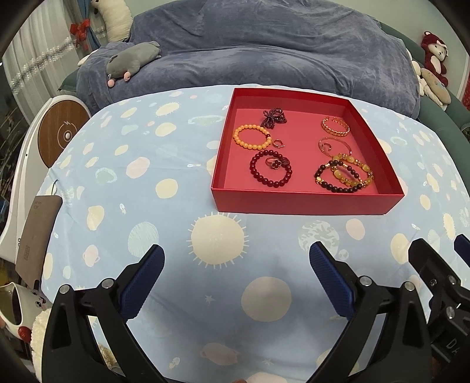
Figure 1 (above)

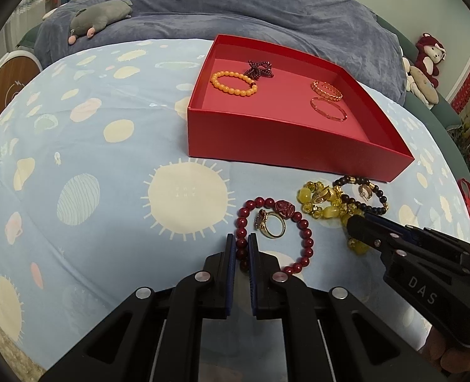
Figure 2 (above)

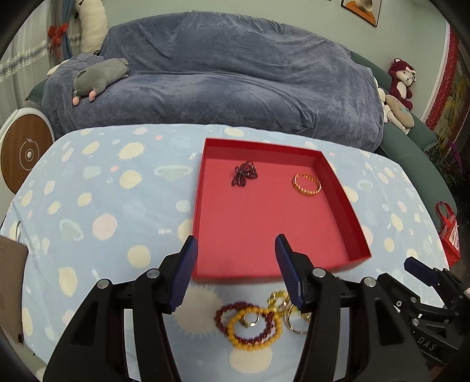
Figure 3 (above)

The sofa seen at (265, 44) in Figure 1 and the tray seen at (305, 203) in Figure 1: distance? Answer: Just about 116.8 cm.
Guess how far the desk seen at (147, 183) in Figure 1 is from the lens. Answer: 25.0 cm or so.
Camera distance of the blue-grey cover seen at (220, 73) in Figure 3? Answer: Depth: 94.0 cm.
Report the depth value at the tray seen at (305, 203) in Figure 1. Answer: Approximately 18.3 cm.
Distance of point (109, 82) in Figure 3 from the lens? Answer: 72.0 cm.
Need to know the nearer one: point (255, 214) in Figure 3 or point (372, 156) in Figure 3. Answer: Point (255, 214) in Figure 3 is the nearer one.
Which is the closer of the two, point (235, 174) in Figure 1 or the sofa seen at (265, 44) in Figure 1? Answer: Point (235, 174) in Figure 1.
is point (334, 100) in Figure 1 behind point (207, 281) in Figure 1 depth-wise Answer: Yes
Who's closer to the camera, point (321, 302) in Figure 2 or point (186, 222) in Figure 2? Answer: Point (321, 302) in Figure 2, it seems.
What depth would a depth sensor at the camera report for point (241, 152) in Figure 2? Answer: Close to 15.2 cm.
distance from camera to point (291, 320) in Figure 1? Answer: Looks like 14.0 cm.
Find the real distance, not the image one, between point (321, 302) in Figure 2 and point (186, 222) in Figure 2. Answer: About 9.7 cm, straight-line.
